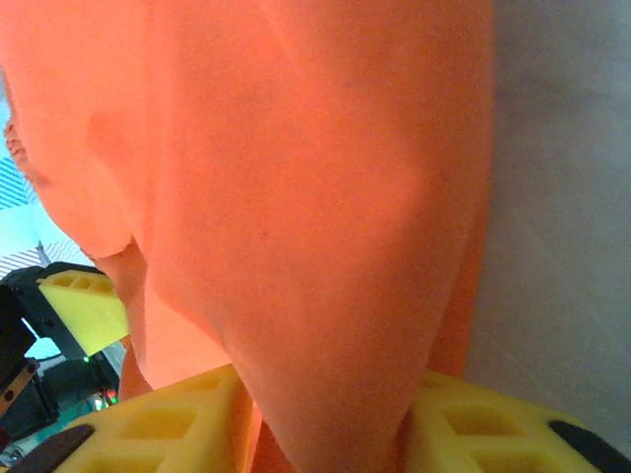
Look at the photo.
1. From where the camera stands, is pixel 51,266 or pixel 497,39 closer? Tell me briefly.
Should be pixel 497,39.
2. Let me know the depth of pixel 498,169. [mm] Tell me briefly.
Its depth is about 76 millimeters.
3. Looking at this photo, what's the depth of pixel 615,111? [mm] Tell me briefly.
Approximately 61 millimeters.
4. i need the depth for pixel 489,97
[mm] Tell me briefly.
Pixel 489,97 sits about 71 millimeters away.
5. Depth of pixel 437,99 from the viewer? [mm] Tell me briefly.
The depth is 67 millimeters.
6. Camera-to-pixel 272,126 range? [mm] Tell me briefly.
Its depth is about 72 millimeters.
